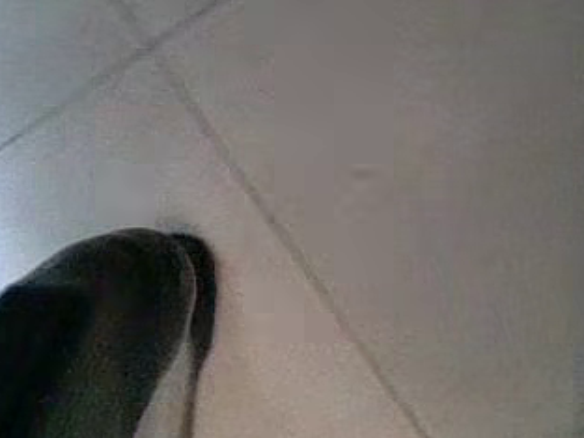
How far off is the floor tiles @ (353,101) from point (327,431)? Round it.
29 centimetres
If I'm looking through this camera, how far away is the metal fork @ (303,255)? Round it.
no metal fork in this image
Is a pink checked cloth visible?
no
